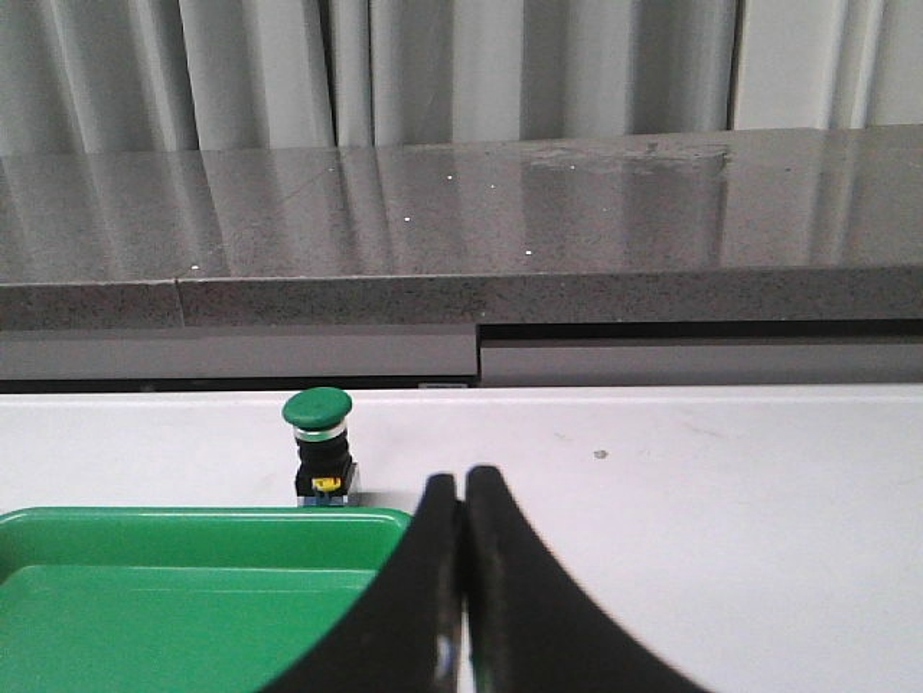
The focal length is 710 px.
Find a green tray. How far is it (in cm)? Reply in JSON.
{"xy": [123, 598], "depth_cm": 37.2}
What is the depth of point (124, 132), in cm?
105.1
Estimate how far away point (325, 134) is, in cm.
103.3
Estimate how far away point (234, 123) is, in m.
1.034
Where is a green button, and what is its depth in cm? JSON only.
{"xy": [319, 407], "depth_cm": 39.4}
